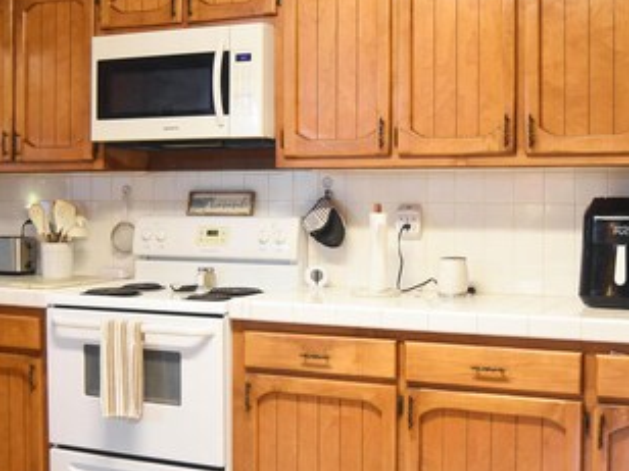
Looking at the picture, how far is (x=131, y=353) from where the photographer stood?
11.0 feet

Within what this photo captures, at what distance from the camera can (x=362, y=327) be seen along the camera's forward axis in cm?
314

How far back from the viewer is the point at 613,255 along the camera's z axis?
3.06 metres

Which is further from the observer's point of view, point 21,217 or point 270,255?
point 21,217

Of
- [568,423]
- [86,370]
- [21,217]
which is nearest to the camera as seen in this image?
[568,423]

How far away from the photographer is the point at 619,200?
3.17 meters

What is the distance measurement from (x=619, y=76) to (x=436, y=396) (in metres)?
1.14

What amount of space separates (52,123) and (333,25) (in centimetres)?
130

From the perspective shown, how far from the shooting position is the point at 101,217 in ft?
14.0

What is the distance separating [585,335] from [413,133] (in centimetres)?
91

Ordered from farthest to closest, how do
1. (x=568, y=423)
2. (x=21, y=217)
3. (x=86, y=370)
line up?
(x=21, y=217), (x=86, y=370), (x=568, y=423)

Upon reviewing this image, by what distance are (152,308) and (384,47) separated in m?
1.20

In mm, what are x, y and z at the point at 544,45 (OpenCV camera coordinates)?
(728, -602, 3134)

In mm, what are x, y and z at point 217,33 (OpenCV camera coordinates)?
(-351, -730, 3538)

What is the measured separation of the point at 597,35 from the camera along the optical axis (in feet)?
10.1

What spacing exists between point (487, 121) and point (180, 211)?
4.71ft

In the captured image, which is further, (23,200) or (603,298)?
(23,200)

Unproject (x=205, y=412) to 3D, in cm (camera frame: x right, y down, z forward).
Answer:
(-37, 60, 331)

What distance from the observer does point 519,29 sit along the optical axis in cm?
317

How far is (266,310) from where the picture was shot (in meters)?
3.27

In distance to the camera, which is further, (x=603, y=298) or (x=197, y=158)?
(x=197, y=158)

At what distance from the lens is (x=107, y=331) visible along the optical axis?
133 inches

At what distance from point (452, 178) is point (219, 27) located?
101cm
